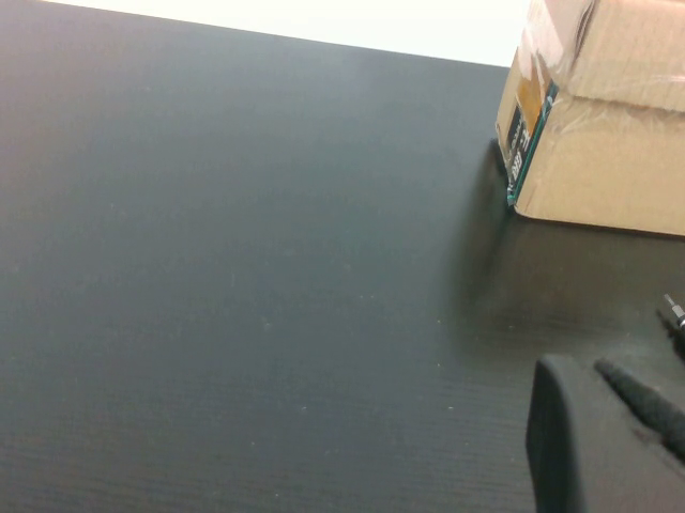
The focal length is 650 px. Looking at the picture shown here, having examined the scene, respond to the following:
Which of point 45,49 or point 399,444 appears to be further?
point 45,49

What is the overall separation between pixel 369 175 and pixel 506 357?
0.500 ft

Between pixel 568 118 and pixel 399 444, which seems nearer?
pixel 399 444

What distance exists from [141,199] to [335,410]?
0.552ft

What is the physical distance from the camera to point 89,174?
365 millimetres

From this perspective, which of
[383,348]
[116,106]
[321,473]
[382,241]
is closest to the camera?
[321,473]

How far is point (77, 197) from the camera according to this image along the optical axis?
34.8 centimetres

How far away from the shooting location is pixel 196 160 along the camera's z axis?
1.275 feet

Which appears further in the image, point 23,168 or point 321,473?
point 23,168

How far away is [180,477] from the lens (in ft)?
0.77

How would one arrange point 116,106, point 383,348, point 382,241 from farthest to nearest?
point 116,106 > point 382,241 > point 383,348

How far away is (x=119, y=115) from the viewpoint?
0.42 metres

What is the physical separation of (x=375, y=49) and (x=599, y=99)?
0.26 meters

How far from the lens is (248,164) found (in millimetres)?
393

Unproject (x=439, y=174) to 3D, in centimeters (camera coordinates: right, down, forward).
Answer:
(6.4, -6.1, 41.1)

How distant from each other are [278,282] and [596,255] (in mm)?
182

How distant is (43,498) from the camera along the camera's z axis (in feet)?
0.73

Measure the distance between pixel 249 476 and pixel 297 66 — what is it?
35.3 centimetres

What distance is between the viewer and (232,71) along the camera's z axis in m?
0.48

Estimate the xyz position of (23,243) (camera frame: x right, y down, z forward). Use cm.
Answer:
(-15.2, -1.4, 31.6)

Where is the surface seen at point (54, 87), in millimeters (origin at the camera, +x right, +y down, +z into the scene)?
(-188, -122, 433)

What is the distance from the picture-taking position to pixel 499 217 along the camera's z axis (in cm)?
38.4

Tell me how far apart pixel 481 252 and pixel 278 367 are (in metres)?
0.14
